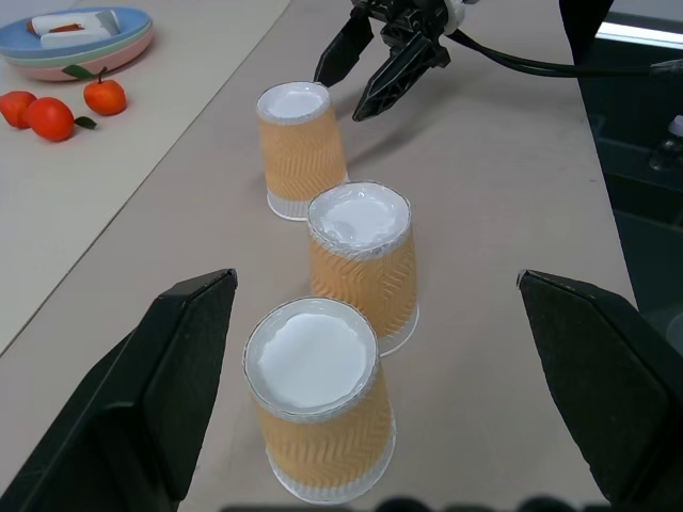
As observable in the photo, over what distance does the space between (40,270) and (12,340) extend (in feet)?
0.207

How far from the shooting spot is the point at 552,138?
1.238ft

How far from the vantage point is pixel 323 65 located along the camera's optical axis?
374 millimetres

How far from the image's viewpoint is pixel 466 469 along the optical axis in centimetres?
20.3

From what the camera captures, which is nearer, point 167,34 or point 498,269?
point 498,269

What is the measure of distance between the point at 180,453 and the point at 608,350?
7.4 centimetres

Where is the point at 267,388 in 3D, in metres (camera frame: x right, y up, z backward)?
(-0.028, -0.048, -0.153)

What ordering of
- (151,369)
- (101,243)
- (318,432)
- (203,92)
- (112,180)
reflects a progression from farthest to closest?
(203,92) > (112,180) > (101,243) > (318,432) > (151,369)

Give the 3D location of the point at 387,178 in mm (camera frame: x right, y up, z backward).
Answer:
(38, 67, -356)

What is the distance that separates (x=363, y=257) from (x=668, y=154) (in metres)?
1.338

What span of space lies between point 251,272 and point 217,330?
8.47 inches

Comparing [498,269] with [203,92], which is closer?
[498,269]

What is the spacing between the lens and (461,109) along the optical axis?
417 mm

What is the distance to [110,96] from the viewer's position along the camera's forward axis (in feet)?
1.500

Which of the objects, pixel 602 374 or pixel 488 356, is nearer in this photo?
pixel 602 374

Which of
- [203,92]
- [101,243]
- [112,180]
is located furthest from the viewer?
[203,92]

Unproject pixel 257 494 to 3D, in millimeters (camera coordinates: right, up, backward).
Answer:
(-42, -116, -204)

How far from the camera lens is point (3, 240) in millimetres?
350

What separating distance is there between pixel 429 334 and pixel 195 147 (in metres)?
0.297

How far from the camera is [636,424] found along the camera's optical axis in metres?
0.064

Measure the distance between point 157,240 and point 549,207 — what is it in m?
0.306

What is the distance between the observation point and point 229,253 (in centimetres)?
31.5

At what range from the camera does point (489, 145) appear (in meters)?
0.376
